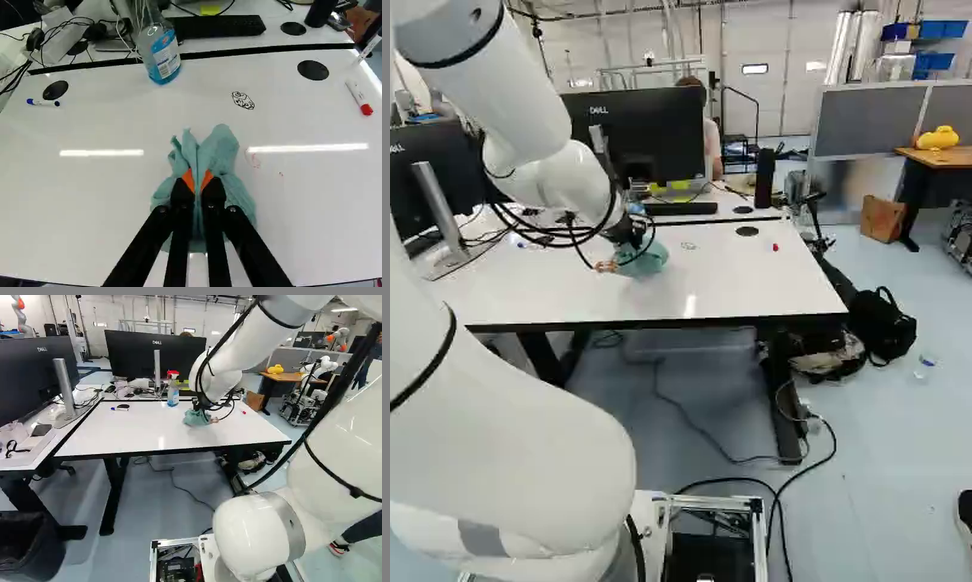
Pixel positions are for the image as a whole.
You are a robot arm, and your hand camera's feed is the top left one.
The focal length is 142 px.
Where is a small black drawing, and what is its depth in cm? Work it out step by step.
Pixel: (243, 101)
Opposite edges: (231, 94), (254, 105)
Apparent size = sqrt((254 - 231)**2 + (105 - 94)**2) = 25 px
True size ~ 7.2 cm
Distance from the camera = focal length * true size / apparent size = 142 * 7.2 / 25 = 40.9 cm
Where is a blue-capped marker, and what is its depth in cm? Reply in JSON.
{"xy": [43, 103], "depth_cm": 43.3}
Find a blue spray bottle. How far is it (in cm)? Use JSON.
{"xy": [164, 57], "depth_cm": 37.8}
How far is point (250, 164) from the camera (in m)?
0.320
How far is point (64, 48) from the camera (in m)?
0.522
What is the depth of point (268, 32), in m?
0.506
